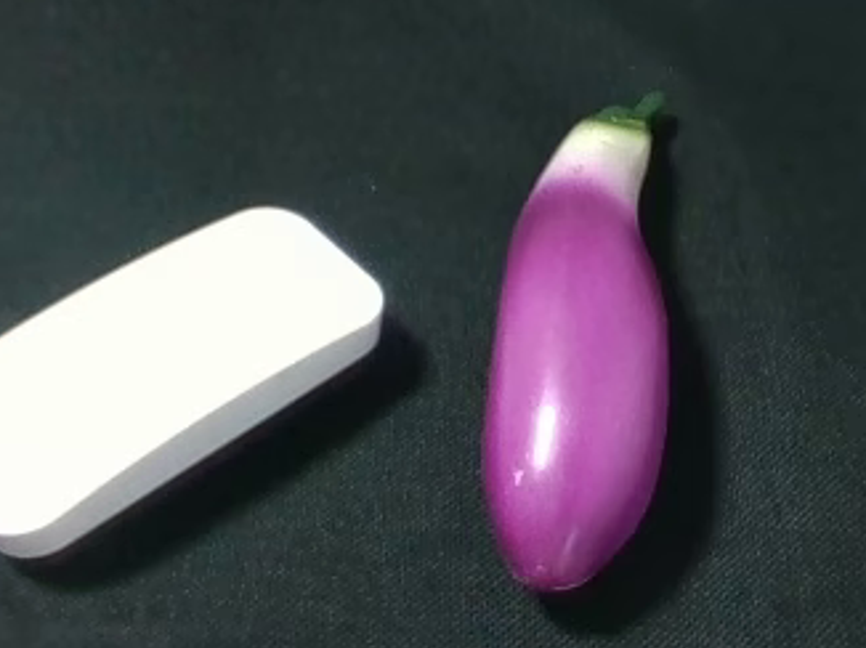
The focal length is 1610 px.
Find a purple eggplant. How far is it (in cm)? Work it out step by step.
Location: (577, 410)
Edge pixels: (495, 343), (668, 343)
Size in the image = 668 − 495 = 173 px
Actual size ≈ 4.9 cm
Depth = focal length × actual size ÷ size in the image = 1610 × 4.9 ÷ 173 = 45.6 cm
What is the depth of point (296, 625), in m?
0.426
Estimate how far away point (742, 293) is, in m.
0.514
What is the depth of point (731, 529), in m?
0.454
